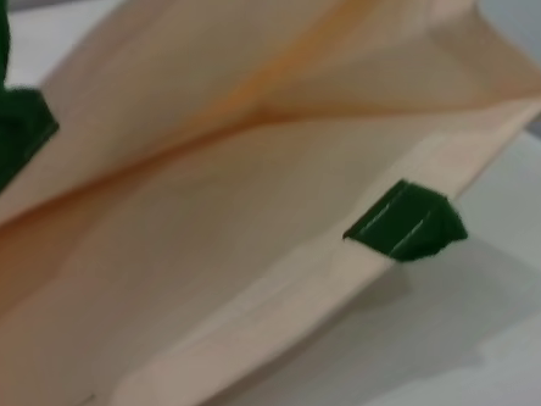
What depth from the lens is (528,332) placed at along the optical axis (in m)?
0.409

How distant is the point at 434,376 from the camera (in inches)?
15.28

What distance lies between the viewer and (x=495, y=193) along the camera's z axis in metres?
0.508

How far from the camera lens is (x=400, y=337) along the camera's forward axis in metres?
0.411

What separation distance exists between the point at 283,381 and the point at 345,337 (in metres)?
0.046

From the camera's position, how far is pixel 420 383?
1.263 feet

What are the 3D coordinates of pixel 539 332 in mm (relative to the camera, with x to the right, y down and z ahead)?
(144, 69, 409)

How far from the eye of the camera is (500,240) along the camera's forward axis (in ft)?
1.534

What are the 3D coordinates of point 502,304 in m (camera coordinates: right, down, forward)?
(0.130, 0.057, 0.426)

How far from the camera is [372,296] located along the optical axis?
434 millimetres

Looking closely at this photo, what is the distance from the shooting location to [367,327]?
41.7cm

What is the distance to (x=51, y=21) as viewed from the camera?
700 mm

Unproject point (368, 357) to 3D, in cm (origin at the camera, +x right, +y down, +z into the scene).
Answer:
(5.2, 8.2, 40.0)
